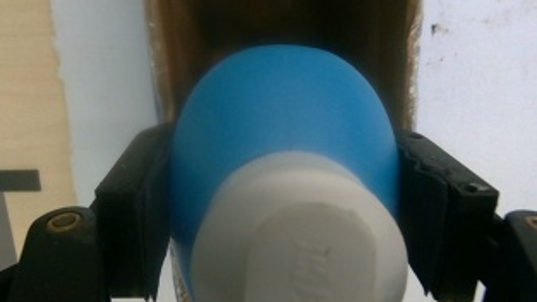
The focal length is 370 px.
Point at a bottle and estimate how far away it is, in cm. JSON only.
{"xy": [290, 246], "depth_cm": 5.7}
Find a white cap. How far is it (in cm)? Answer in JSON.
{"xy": [301, 266], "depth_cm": 5.6}
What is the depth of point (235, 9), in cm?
29.2
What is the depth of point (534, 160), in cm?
30.6
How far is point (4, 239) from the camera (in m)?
1.08
